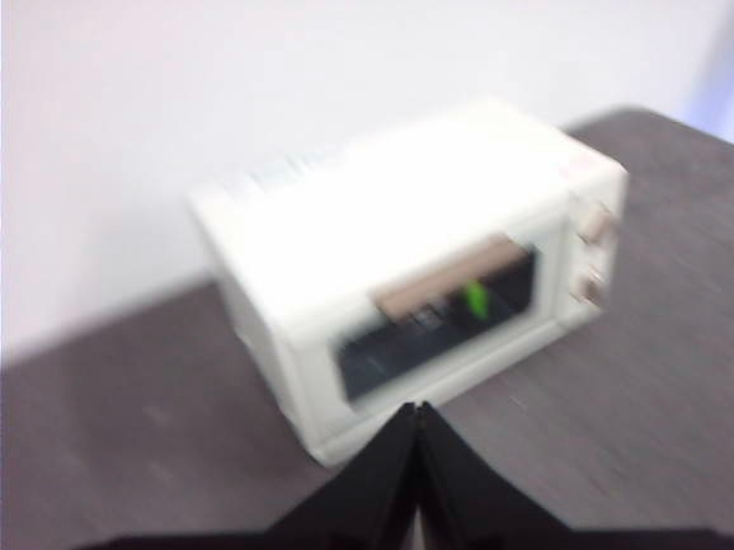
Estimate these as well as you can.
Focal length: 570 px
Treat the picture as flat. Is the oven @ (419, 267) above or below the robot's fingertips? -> above
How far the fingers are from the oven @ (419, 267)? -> 35 cm
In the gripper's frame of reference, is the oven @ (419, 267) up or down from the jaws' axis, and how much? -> 6 cm down
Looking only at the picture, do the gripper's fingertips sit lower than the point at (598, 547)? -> no
